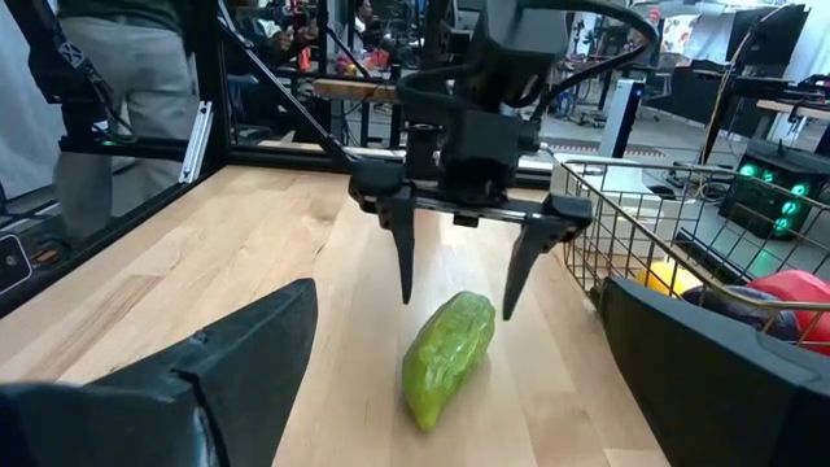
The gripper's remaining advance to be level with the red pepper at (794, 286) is 18.4 centimetres.
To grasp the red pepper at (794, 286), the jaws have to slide right.
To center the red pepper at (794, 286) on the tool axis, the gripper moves 27.4 centimetres right and 9.0 centimetres down.
